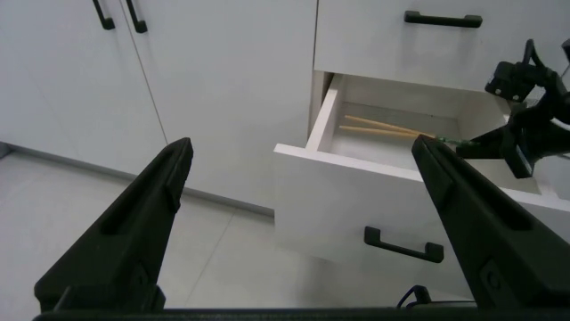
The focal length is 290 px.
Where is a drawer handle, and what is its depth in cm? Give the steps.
Location: (472, 21)
Opposite edges: (404, 16), (480, 22)
Apparent span = sqrt((480 - 404)^2 + (22 - 16)^2) = 76 px
Real span ≈ 10.2 cm
Distance = focal length * real span / apparent span = 290 * 10.2 / 76 = 38.9 cm
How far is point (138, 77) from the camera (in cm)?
65.7
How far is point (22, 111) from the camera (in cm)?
87.4
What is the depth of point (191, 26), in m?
0.54
